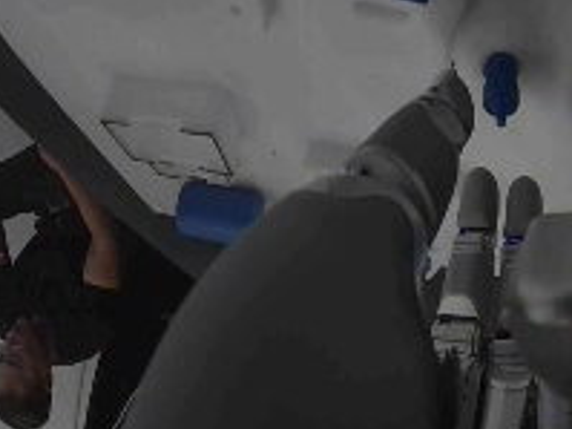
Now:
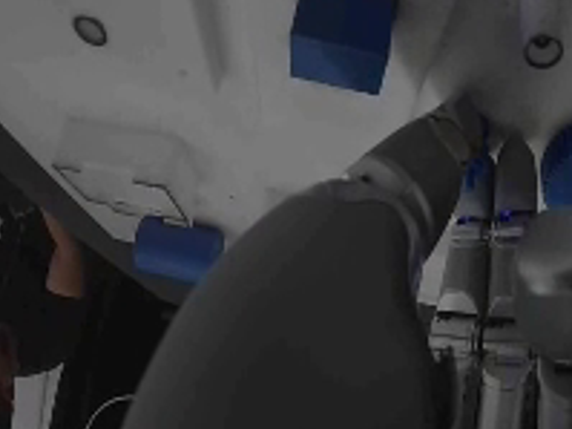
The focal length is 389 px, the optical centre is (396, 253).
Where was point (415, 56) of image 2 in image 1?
out of view
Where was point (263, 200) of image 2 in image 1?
[302, 156]
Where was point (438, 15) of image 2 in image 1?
out of view
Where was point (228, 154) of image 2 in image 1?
[274, 101]
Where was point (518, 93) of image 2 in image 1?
[554, 12]
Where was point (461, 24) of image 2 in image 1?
out of view
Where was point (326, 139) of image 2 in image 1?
[372, 72]
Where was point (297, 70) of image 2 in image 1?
out of view
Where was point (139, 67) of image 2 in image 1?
[193, 7]
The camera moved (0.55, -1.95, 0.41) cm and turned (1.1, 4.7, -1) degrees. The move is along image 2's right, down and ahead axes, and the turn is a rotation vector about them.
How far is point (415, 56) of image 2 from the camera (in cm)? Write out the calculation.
Same point in image 1: out of view, so can't triangulate
Depth ~ 10.1 cm
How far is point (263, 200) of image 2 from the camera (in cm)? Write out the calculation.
Same point in image 1: (302, 156)
Lens distortion: too large to triangulate
Depth ~ 21.0 cm
